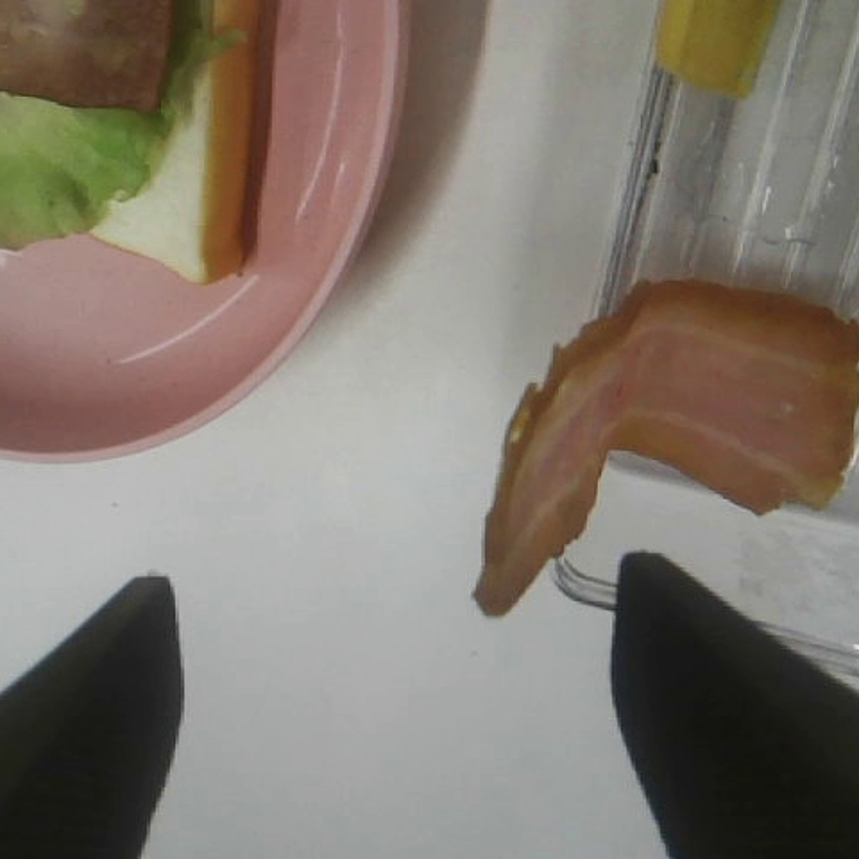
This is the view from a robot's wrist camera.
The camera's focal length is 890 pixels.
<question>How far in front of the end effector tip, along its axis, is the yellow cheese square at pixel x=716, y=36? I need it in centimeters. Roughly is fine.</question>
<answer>8 cm</answer>
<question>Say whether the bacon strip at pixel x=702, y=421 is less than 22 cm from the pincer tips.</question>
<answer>Yes</answer>
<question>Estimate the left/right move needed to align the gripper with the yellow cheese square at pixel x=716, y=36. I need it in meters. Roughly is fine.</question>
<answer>0.06 m right</answer>
